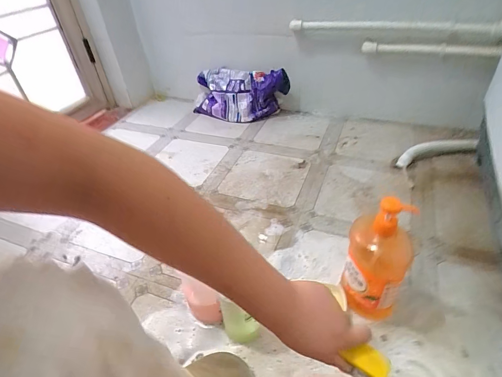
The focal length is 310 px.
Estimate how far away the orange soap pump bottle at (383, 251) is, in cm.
56.1
